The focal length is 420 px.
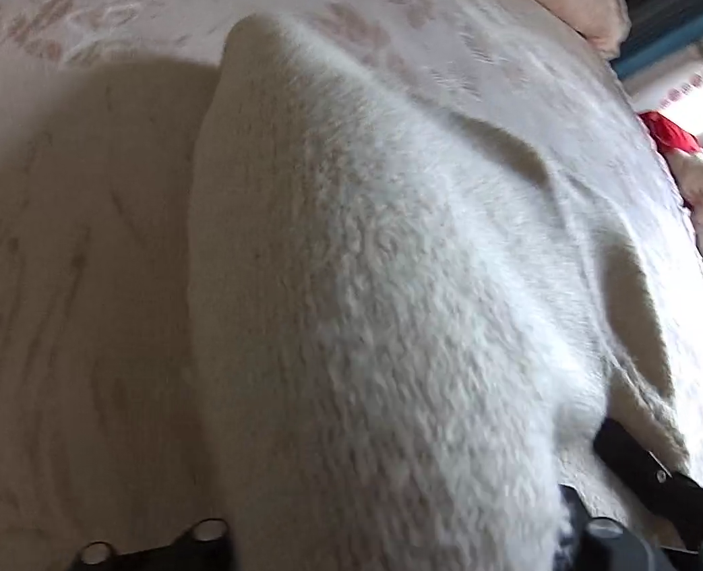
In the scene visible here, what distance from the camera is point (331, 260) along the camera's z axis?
0.092 meters

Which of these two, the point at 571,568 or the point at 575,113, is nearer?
the point at 571,568

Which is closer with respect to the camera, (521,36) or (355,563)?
(355,563)

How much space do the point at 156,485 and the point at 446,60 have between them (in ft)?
1.385

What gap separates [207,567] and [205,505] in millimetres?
58

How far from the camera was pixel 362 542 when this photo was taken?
0.063m

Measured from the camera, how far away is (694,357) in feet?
1.643

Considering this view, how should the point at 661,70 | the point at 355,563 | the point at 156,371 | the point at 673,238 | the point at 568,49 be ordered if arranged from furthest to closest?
the point at 661,70
the point at 568,49
the point at 673,238
the point at 156,371
the point at 355,563

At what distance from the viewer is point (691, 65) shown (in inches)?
49.54

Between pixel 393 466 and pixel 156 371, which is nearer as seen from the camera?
pixel 393 466

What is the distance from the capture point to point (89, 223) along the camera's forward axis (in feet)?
0.451

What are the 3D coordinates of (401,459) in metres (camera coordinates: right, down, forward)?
(0.009, 0.031, 0.070)

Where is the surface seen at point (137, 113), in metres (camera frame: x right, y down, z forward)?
(-0.102, -0.084, 0.167)

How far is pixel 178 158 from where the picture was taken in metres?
0.169

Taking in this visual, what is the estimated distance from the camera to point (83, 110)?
0.500 ft

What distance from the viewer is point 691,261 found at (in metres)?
0.713

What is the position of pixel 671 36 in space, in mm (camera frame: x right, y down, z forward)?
(1389, -1248, 1234)

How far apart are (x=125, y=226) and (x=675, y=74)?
2234mm

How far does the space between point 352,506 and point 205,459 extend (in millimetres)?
80

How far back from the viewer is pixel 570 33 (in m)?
0.983

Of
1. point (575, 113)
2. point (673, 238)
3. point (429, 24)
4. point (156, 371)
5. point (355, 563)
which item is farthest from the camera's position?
point (673, 238)

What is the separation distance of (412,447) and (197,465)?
88 millimetres

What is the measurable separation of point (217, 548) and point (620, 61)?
2.238 meters
